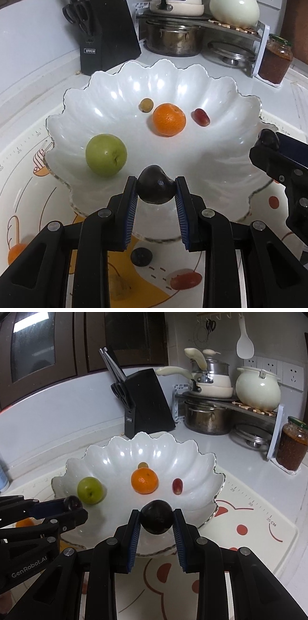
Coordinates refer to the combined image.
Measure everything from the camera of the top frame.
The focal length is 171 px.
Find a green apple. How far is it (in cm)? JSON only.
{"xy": [106, 155], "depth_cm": 17.6}
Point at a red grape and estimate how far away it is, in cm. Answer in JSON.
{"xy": [186, 280], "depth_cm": 11.7}
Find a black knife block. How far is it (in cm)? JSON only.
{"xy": [108, 30], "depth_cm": 32.1}
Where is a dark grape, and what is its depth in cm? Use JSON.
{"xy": [141, 257], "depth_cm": 13.6}
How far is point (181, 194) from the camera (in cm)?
9.8
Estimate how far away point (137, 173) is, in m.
0.207
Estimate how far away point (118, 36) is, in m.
0.357
